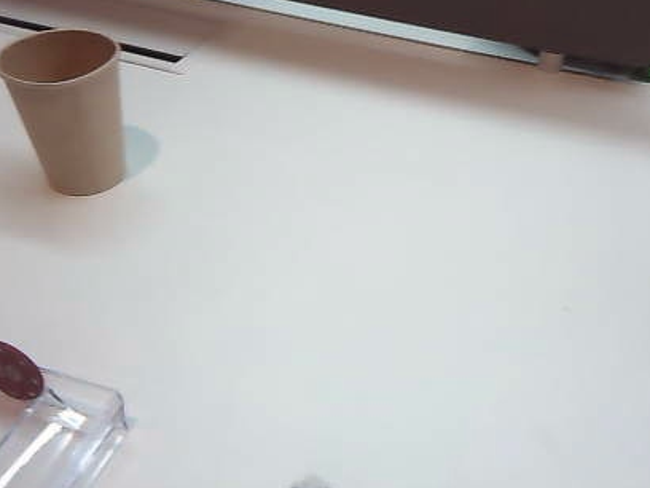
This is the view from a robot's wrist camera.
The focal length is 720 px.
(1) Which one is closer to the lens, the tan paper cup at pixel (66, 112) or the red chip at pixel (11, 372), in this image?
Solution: red chip
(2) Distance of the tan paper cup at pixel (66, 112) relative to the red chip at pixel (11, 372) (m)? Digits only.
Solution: 0.169
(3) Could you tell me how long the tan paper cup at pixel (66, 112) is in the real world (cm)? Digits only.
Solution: 11.0
